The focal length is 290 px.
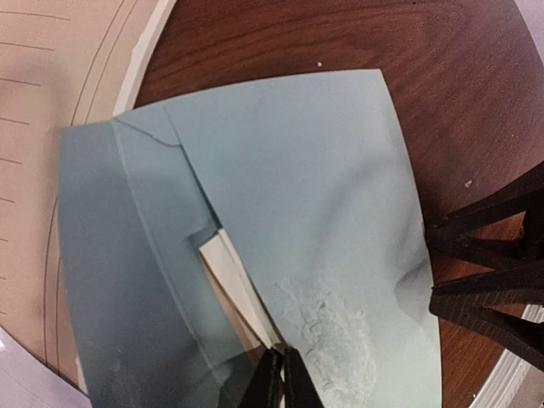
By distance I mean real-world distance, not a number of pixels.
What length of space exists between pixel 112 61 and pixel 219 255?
0.069 meters

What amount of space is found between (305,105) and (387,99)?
44mm

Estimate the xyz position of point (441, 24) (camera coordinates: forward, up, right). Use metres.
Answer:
(0.139, 0.123, 0.106)

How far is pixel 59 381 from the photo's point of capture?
0.063 m

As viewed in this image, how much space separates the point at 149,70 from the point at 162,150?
0.091 ft

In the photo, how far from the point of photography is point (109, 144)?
7.2cm

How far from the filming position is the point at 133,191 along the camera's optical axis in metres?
0.076

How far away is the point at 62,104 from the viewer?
0.211 ft

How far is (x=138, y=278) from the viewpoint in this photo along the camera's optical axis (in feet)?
0.250

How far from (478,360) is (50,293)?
261 millimetres

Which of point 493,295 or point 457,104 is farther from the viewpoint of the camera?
point 457,104

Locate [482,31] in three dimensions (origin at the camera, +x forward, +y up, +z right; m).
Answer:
(0.166, 0.152, 0.171)

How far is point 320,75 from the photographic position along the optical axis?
10.1cm

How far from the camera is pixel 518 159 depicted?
0.601 ft

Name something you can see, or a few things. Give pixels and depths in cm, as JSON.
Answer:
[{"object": "narrow white strip", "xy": [231, 270], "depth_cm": 8.7}, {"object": "pale teal envelope", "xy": [297, 187], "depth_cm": 9.6}]

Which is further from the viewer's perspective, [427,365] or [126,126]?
[427,365]

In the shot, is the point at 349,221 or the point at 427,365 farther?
the point at 427,365

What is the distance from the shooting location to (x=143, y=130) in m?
0.075
